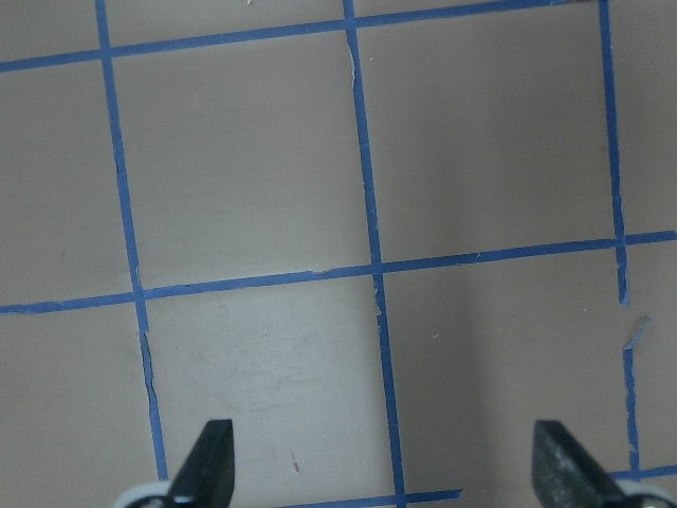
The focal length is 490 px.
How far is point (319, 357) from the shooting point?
49.6cm

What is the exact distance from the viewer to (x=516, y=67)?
0.474 m

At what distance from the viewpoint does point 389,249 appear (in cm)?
48.8

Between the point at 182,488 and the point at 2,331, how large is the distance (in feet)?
1.631

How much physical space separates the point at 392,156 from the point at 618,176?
0.223 metres

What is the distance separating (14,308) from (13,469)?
0.171 meters

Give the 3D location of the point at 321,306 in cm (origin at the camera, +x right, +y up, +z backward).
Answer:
(-2.2, -5.4, -49.3)

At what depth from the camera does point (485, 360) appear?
49.5 cm

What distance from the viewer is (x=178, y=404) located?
1.645ft

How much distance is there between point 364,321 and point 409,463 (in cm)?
15.5

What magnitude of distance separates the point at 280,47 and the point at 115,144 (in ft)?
0.619

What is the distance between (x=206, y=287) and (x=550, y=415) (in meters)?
0.372

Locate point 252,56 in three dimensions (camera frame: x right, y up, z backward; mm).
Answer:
(-88, 191, -476)

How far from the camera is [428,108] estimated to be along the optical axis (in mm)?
478

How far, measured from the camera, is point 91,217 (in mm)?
488

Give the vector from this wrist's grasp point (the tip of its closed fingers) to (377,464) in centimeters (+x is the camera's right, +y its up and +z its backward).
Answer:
(2.3, -15.9, -34.3)

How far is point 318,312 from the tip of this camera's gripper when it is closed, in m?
0.335

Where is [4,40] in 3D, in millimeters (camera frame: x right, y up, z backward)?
(-332, 209, -477)

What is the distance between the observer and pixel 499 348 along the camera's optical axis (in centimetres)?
49.4

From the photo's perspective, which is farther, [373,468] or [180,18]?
[373,468]

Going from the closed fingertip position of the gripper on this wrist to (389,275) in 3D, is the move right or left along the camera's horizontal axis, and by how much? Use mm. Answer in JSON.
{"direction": "right", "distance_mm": 35}

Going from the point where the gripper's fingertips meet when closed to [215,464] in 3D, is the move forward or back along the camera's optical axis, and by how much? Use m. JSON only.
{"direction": "back", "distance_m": 0.035}

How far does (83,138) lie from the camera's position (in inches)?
19.01
